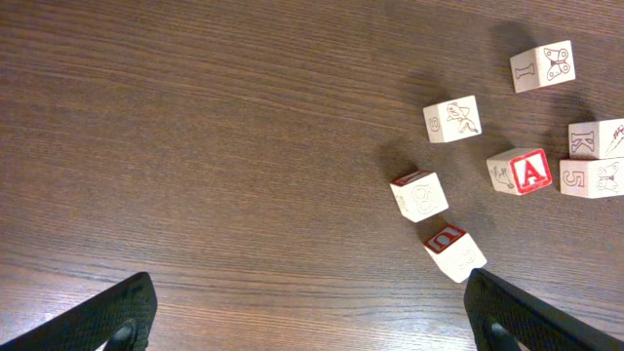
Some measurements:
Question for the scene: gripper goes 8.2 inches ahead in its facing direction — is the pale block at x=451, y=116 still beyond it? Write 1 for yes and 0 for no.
0
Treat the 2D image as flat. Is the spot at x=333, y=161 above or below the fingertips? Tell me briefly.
In the 2D image, the spot at x=333, y=161 is above the fingertips.
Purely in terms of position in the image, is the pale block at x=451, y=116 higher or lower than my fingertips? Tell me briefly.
The pale block at x=451, y=116 is higher in the image.
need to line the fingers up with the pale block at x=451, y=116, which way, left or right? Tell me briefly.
Measured against the claw, the pale block at x=451, y=116 lies right.
